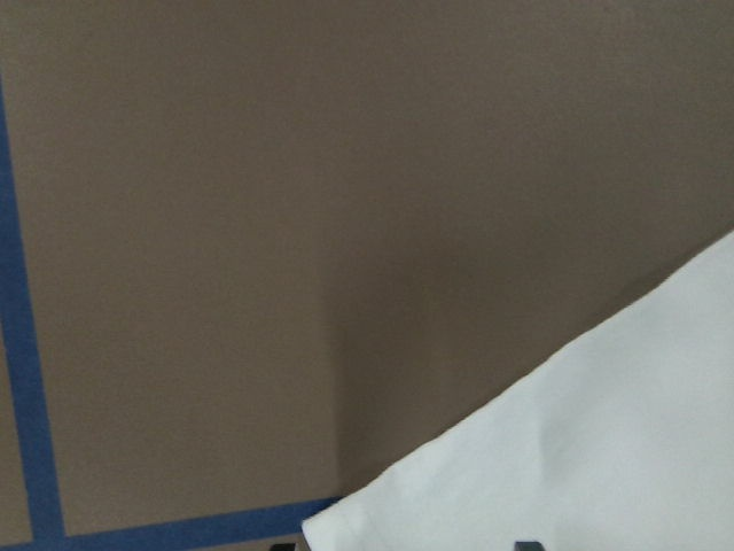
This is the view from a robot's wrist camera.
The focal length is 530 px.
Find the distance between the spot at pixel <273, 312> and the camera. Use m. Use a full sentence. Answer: Looking through the camera, the spot at pixel <273, 312> is about 0.176 meters away.
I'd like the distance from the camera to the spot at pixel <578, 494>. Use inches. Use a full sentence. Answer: Seen from the camera, the spot at pixel <578, 494> lies at a depth of 7.2 inches.
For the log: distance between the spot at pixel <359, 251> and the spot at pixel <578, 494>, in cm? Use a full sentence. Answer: A string stretched from the spot at pixel <359, 251> to the spot at pixel <578, 494> would measure 11.1 centimeters.
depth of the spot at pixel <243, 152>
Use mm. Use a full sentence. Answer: From where the picture was taken, the spot at pixel <243, 152> is about 175 millimeters away.
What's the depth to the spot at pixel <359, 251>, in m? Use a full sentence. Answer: From the lens, the spot at pixel <359, 251> is about 0.178 meters away.
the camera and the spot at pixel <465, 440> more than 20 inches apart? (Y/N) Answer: N
